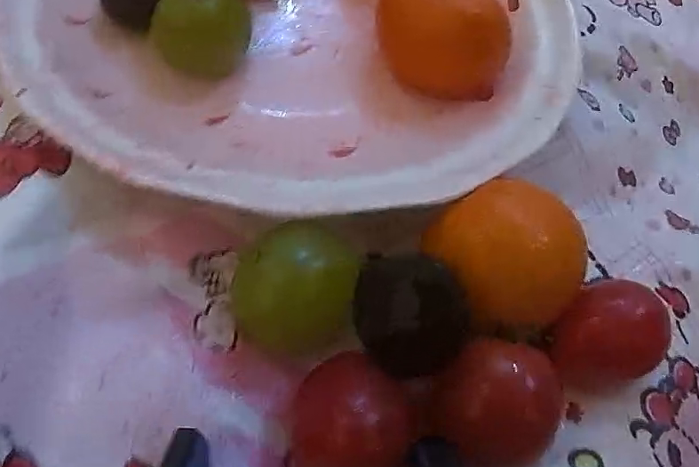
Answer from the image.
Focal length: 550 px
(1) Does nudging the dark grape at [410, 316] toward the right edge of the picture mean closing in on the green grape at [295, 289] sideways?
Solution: No
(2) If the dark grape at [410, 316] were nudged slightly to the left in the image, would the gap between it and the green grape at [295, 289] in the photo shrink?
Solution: Yes
